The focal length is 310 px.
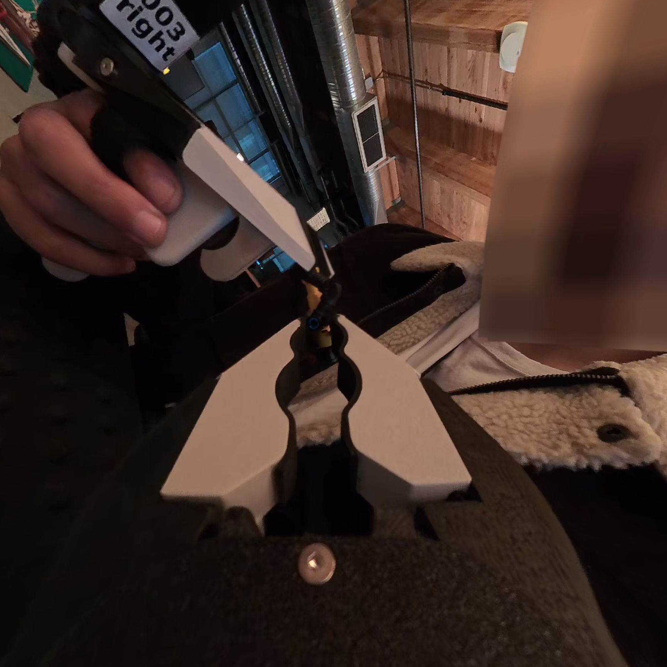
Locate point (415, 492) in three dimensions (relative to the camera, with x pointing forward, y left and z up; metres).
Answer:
(0.063, -0.017, -0.033)

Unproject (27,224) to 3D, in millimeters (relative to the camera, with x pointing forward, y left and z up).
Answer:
(145, 145, 51)

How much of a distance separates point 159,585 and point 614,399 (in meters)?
0.255

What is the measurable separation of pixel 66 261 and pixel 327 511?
209mm

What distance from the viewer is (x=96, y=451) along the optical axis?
0.149 metres

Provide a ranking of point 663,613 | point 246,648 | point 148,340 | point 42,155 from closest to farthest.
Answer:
point 246,648 < point 42,155 < point 663,613 < point 148,340

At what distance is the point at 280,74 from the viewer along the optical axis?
4829 mm

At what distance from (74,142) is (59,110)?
0.081 feet

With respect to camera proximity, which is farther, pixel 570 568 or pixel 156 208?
pixel 156 208

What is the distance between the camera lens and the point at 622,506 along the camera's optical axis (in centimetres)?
18.2

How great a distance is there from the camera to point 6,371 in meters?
0.140

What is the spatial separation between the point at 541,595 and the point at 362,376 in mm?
60

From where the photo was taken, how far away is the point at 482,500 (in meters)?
0.062

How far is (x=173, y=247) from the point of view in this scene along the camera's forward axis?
5.41 inches

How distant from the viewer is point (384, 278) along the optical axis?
351mm

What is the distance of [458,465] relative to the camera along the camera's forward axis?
6.9cm

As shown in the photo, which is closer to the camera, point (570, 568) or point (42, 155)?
point (570, 568)

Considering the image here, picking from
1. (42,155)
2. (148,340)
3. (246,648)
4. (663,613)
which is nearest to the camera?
(246,648)

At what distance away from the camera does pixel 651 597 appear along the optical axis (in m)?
0.154

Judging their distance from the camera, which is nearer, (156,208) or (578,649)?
(578,649)

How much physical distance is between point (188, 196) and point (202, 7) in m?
0.116

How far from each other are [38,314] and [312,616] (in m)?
0.226

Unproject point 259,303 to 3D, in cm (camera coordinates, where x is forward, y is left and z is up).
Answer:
(33.1, 8.0, 3.0)
